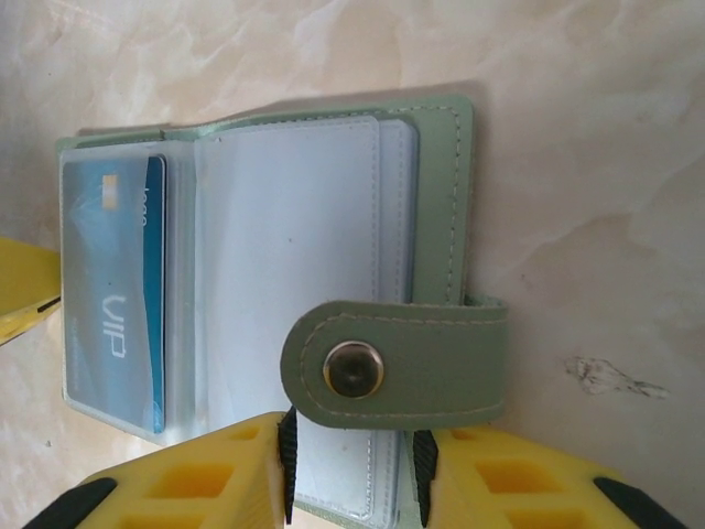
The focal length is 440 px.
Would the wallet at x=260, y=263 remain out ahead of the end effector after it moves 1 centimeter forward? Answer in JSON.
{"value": true}
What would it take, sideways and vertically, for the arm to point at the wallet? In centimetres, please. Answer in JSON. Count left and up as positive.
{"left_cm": 2.4, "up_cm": 2.6}
